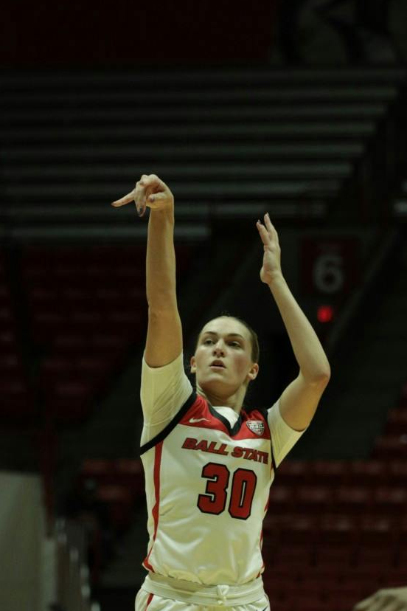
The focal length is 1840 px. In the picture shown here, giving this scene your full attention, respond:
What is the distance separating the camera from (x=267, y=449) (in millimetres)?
5624

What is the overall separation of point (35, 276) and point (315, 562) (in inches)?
273

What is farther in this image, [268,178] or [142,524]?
[268,178]

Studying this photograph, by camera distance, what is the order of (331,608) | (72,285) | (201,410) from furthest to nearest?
1. (72,285)
2. (331,608)
3. (201,410)

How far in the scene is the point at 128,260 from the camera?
83.9 feet

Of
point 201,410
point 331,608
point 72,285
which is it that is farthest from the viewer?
point 72,285

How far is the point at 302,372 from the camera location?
5.60 metres

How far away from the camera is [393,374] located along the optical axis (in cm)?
2371

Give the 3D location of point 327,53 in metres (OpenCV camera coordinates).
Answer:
(1.83, -3.72, 27.86)

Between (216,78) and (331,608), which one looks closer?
(331,608)

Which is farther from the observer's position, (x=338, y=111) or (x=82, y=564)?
(x=338, y=111)

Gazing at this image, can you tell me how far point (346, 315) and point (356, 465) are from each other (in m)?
3.17

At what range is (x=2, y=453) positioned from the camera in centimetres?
2236

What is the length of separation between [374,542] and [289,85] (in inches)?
381

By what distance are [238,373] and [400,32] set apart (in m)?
22.4

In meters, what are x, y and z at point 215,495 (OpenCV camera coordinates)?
(0.04, 0.56, 5.46)

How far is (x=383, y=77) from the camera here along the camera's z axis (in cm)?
2770

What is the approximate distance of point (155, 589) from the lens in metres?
5.49

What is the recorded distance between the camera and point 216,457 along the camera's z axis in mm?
5487

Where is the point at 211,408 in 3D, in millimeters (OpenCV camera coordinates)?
(24, 315, 5649)

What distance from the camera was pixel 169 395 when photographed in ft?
18.2

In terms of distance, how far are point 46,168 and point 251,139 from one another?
300 centimetres

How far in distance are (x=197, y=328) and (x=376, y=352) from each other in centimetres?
236
